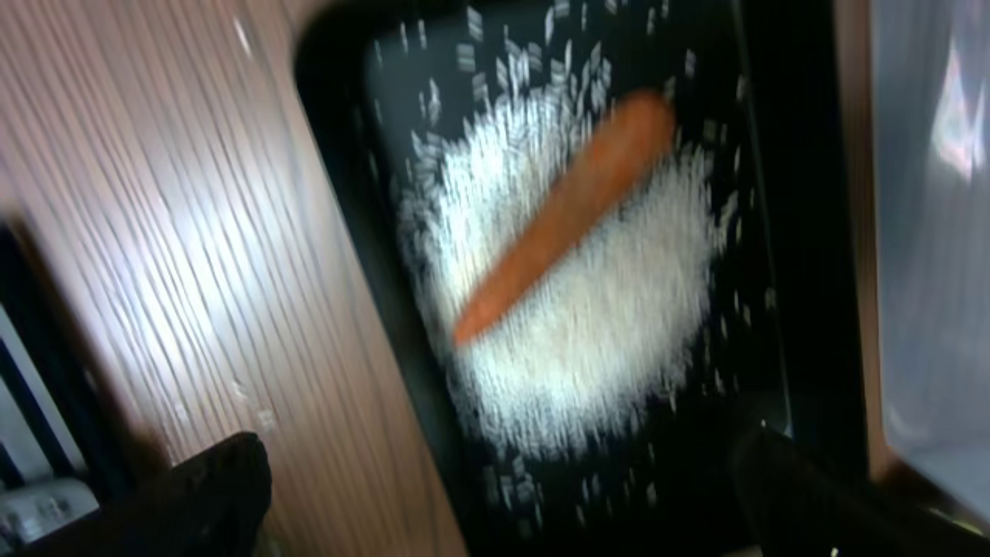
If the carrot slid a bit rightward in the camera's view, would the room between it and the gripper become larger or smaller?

larger

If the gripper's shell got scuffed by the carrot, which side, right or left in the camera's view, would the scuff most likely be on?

right

